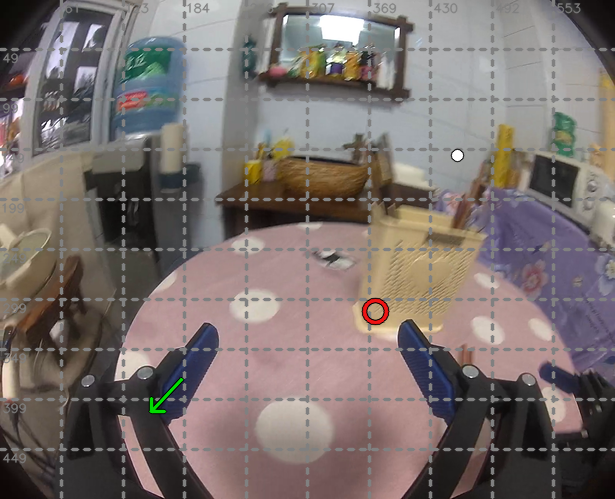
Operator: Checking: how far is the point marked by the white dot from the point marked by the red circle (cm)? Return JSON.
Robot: {"value_cm": 127.3}
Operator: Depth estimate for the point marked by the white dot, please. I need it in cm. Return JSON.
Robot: {"value_cm": 105.6}
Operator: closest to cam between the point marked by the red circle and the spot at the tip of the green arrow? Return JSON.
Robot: {"value": "spot at the tip of the green arrow"}
